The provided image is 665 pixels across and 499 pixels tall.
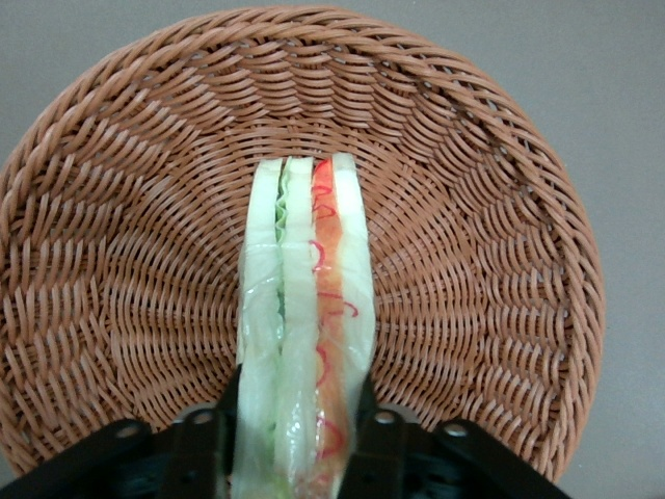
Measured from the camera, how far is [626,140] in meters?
0.235

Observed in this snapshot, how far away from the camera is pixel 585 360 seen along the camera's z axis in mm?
185

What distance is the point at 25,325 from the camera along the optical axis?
198 millimetres

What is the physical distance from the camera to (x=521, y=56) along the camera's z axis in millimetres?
230

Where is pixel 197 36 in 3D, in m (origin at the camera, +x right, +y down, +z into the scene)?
(-0.060, -0.095, 0.174)

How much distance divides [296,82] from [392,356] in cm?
15.5

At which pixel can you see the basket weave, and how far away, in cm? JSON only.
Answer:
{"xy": [479, 261], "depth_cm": 22.2}

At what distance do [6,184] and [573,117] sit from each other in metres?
0.295

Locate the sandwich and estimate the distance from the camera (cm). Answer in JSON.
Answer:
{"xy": [304, 311], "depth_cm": 15.4}

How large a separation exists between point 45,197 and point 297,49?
137 mm

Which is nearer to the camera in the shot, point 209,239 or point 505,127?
point 505,127

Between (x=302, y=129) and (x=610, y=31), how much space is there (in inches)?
7.28

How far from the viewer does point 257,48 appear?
18.1 centimetres

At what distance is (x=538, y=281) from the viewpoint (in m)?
0.199

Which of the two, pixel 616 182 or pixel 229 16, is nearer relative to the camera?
pixel 229 16

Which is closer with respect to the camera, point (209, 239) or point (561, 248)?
point (561, 248)

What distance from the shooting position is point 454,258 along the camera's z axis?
22.3 centimetres

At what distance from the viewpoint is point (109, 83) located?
0.175 metres

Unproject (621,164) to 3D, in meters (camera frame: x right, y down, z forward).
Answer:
(0.169, -0.053, 0.237)
